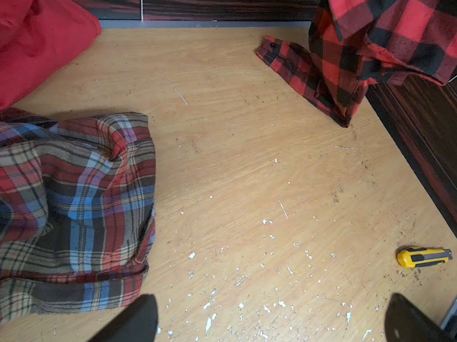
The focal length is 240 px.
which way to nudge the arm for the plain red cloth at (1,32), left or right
left
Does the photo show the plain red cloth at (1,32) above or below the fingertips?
above
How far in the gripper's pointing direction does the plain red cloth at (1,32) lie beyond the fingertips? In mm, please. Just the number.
228
